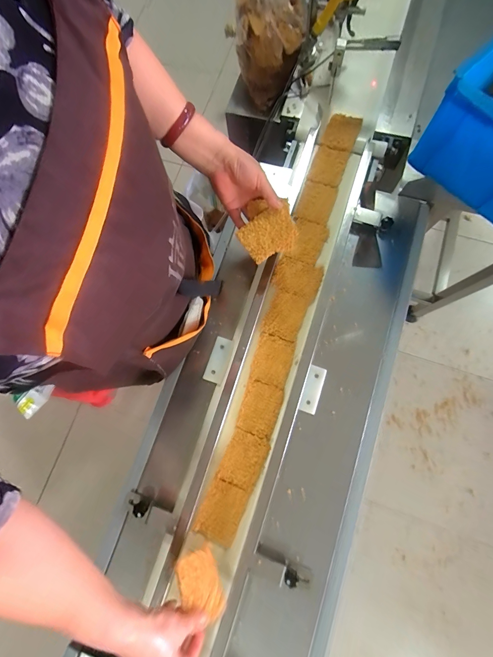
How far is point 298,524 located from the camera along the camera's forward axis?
51.2cm

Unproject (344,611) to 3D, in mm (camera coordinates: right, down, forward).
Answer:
(333, 966, 1073)

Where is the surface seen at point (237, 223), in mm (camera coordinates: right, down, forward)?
(-15, -177, 519)

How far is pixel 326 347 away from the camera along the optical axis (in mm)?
580

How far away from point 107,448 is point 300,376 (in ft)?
3.12

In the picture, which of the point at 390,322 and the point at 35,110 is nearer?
the point at 35,110

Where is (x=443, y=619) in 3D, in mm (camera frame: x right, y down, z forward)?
(661, 975, 1059)

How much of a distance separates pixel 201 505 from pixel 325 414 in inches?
10.33

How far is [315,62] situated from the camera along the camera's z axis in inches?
26.91

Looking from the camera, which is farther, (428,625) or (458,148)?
(428,625)

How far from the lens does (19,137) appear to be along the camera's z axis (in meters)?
0.16

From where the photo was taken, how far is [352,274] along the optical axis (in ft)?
2.00

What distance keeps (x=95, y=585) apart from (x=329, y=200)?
2.333ft

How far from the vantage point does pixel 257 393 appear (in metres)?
0.56

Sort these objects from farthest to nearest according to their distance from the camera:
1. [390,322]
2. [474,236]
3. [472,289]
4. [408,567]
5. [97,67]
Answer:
[474,236] > [408,567] > [472,289] > [390,322] > [97,67]

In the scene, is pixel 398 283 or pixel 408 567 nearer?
pixel 398 283

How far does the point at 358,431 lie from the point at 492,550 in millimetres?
1049

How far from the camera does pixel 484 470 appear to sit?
1174 mm

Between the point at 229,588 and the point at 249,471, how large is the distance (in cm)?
18.0

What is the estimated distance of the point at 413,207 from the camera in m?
0.63

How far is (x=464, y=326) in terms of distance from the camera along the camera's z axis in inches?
51.54

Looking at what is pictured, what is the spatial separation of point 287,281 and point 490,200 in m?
0.34

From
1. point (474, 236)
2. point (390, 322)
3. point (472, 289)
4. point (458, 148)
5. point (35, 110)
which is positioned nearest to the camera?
point (35, 110)
